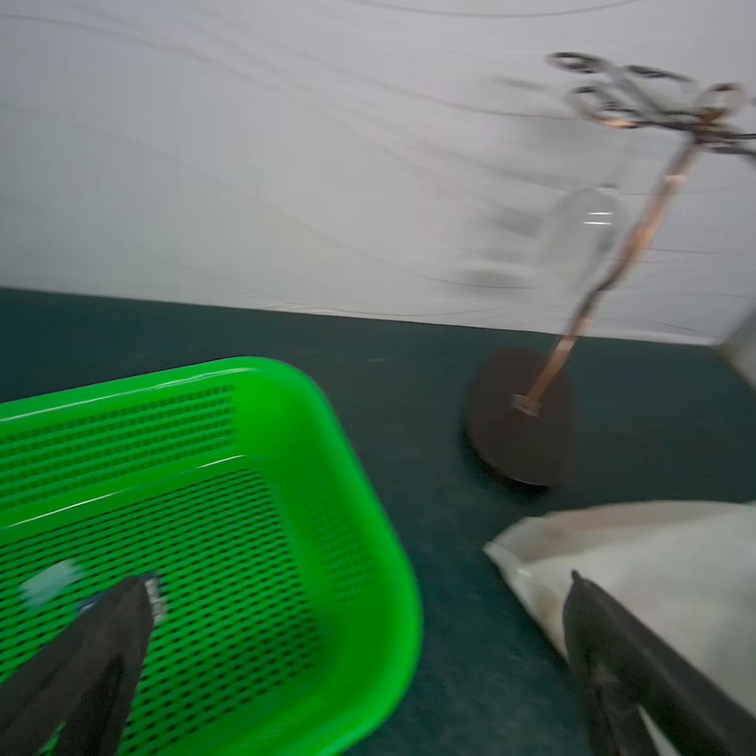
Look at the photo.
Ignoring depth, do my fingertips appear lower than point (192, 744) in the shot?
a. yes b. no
b. no
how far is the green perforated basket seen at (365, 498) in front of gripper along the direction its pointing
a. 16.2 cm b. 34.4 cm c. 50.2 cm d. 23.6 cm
a. 16.2 cm
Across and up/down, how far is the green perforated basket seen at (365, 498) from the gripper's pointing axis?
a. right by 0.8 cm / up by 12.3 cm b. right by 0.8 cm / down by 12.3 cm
b. right by 0.8 cm / down by 12.3 cm
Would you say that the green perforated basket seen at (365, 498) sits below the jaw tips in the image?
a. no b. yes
a. no
